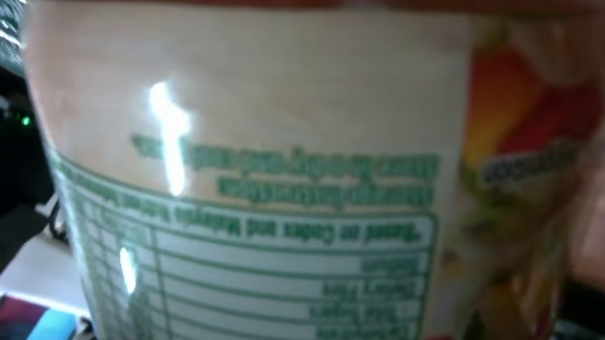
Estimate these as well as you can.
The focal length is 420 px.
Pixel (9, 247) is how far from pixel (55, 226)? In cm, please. 3.6cm or so.
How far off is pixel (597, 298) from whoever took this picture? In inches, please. Close to 10.8in.
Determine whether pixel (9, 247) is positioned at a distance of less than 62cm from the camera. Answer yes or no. Yes
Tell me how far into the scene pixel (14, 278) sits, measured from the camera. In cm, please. Approximately 32.4cm.
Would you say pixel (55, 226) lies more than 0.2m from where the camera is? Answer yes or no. Yes
